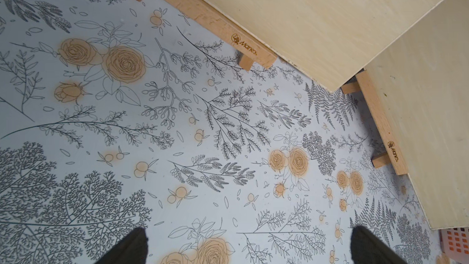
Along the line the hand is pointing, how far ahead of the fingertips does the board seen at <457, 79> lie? Roughly 25.3 cm.
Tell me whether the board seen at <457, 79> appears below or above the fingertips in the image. Above.
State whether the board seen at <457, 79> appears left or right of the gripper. Right.
